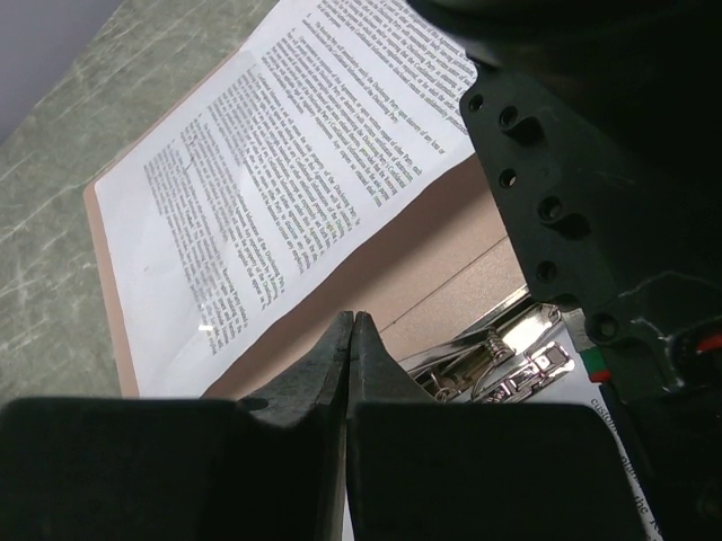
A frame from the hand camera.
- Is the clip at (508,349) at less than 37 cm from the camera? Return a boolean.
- true
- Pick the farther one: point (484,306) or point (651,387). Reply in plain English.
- Point (484,306) is further away.
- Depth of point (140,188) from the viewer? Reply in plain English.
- It's about 29.4 cm away.
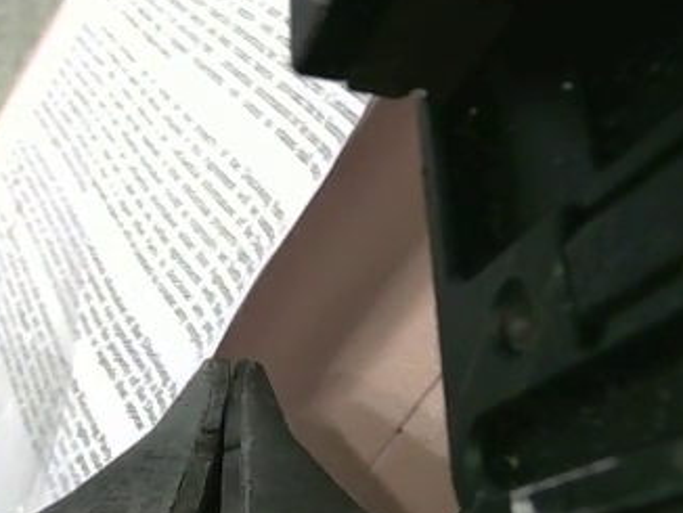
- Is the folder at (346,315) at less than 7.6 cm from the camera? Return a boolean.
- false
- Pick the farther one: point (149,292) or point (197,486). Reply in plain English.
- Point (149,292) is further away.
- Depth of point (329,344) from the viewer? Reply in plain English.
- It's about 15.5 cm away.
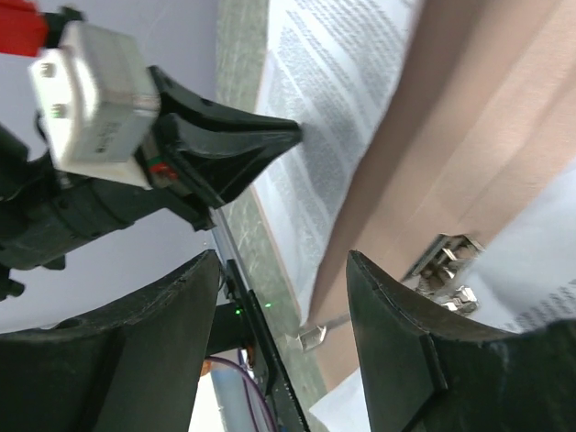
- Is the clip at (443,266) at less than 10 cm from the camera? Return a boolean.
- false
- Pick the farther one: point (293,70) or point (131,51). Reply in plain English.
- Point (293,70) is further away.
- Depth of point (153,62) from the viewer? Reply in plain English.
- It's about 53.7 cm away.
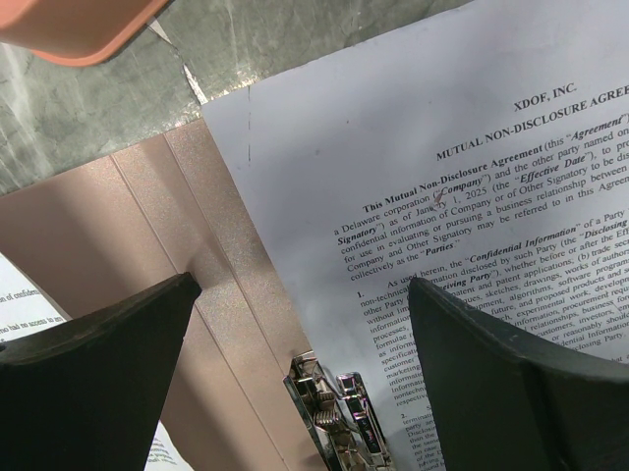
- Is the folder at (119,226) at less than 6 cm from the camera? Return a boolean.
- false
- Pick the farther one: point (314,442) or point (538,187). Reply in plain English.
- Point (314,442) is further away.
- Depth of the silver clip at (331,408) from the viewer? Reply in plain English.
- It's about 17.2 cm away.
